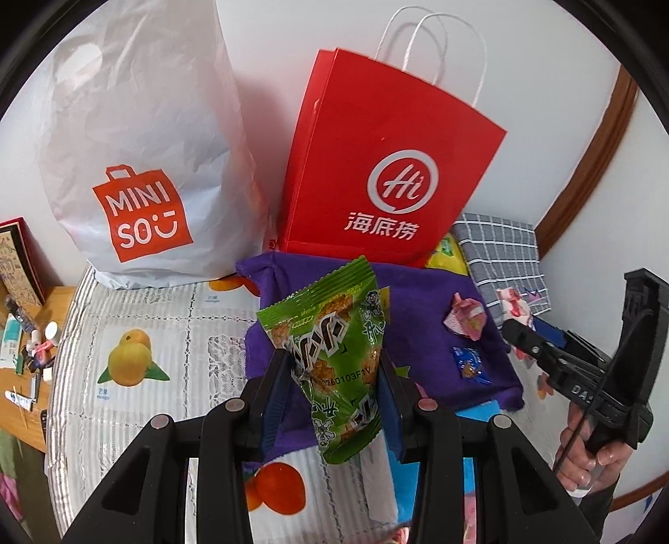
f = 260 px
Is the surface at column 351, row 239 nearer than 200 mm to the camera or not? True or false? false
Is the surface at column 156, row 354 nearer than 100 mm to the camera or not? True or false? false
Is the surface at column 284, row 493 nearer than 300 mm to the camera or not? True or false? true
